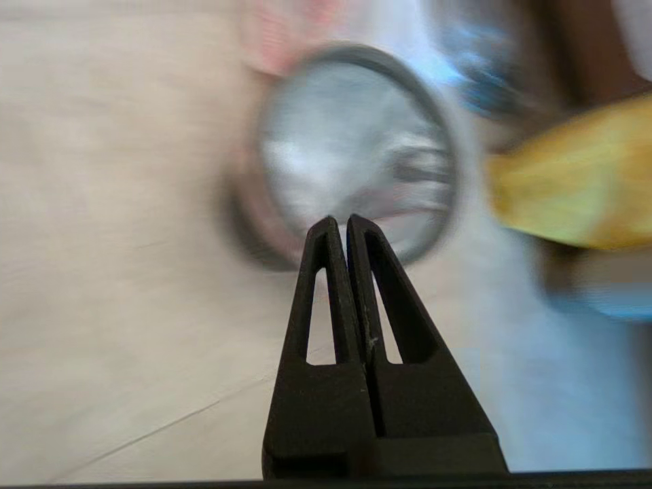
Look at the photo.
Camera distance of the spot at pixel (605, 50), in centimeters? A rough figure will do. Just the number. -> 103
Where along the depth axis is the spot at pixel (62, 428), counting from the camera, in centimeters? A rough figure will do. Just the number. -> 55
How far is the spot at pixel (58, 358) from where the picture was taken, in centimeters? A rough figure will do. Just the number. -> 56
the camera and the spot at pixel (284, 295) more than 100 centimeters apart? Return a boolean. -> false
